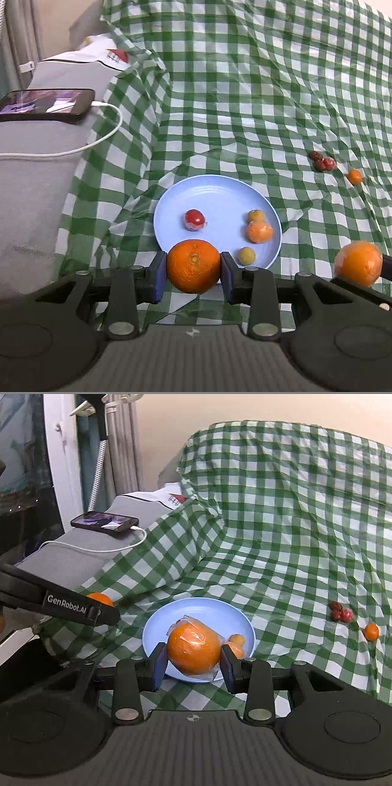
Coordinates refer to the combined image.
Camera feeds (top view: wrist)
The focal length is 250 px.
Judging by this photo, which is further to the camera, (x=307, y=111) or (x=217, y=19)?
(x=307, y=111)

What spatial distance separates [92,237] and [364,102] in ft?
2.721

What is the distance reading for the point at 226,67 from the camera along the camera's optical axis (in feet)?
1.928

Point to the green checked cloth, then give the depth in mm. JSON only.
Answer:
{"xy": [301, 77], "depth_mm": 595}

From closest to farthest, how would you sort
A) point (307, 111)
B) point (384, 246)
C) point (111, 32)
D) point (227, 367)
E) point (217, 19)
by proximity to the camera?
point (227, 367) < point (384, 246) < point (111, 32) < point (217, 19) < point (307, 111)

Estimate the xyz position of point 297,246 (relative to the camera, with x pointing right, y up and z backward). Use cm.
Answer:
(17.0, -8.4, -37.8)

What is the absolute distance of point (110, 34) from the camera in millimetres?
499

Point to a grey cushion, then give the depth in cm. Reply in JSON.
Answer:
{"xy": [11, 188], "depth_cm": 20.4}

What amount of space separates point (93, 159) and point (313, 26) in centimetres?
69.4

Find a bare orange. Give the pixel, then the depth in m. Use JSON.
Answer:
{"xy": [193, 266], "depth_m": 0.130}

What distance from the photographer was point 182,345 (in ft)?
0.175

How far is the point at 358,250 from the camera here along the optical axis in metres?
0.142

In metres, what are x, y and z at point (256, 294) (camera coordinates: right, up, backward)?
(0.022, -0.035, -0.080)

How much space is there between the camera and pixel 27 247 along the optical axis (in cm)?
18.4

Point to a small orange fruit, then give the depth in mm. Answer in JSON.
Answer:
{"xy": [354, 176], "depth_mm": 485}

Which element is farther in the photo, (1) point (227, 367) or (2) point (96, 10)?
(2) point (96, 10)

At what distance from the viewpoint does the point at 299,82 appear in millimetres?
582

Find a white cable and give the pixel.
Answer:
(104, 138)

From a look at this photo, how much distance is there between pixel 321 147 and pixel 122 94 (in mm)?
487

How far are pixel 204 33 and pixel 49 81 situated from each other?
417 mm

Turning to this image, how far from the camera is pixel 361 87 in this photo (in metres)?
0.605

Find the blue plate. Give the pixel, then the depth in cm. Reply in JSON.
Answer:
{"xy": [218, 188], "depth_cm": 42.9}

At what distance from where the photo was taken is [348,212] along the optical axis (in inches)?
17.33
